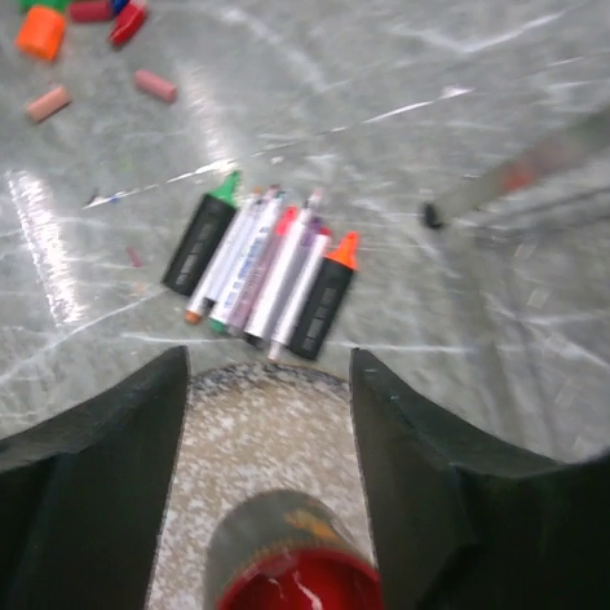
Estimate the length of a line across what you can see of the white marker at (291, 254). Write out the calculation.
Actual size ≈ 12.5 cm
Edges: (252, 342), (320, 191)
Apparent size = sqrt((320 - 252)^2 + (342 - 191)^2) = 166 px
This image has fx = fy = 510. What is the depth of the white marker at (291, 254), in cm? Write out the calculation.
Depth = focal length * actual size / apparent size = 510 * 12.5 / 166 = 38.4 cm
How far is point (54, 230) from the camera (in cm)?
36.3
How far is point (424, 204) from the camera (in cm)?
40.3
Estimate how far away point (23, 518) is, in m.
0.060
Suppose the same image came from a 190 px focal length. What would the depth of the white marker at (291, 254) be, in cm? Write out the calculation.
Depth = focal length * actual size / apparent size = 190 * 12.5 / 166 = 14.3 cm
